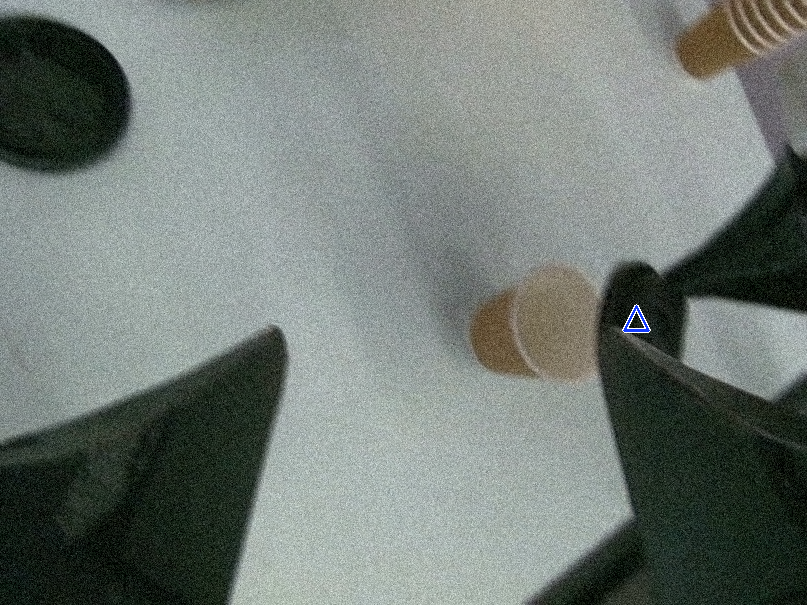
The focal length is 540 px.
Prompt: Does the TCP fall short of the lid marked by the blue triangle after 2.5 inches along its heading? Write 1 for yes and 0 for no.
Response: 1

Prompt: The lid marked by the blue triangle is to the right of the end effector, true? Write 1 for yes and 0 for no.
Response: 1

